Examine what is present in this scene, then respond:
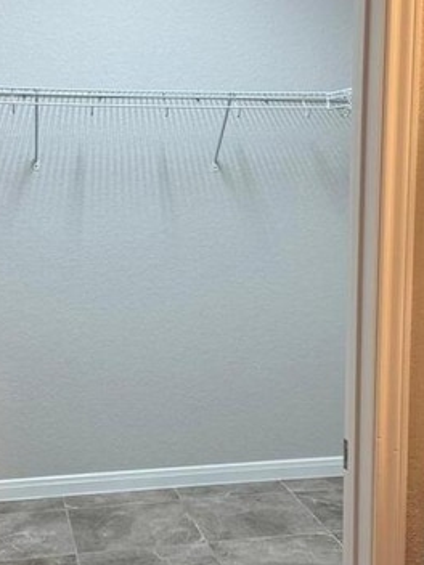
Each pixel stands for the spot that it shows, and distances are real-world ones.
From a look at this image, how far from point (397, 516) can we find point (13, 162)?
286 cm

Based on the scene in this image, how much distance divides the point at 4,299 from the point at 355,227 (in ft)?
9.03

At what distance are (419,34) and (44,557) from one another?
8.97ft

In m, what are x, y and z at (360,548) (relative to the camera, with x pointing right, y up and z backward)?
(0.27, -0.48, -1.77)

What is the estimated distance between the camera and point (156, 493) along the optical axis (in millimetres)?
4452

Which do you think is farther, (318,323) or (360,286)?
(318,323)

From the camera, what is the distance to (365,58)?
1.66 m

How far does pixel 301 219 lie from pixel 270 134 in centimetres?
41

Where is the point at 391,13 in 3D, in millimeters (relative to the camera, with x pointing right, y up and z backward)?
(290, 435, -1612)

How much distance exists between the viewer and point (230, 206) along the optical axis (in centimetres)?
446

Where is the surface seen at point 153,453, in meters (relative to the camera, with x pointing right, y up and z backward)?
(-0.27, -0.79, -4.50)

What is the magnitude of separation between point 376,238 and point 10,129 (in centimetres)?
279

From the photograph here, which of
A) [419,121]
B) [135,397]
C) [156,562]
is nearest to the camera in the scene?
[419,121]

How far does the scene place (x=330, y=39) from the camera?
14.8 feet

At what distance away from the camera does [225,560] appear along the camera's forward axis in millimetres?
3736

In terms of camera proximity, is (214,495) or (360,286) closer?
(360,286)

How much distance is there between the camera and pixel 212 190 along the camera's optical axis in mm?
4426

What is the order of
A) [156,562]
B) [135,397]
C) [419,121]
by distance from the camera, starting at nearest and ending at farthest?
[419,121], [156,562], [135,397]

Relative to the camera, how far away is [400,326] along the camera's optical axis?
1684 mm

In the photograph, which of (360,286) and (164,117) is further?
(164,117)

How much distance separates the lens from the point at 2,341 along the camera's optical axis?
13.9ft

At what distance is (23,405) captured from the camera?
430cm

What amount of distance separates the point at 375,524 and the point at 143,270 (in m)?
2.76
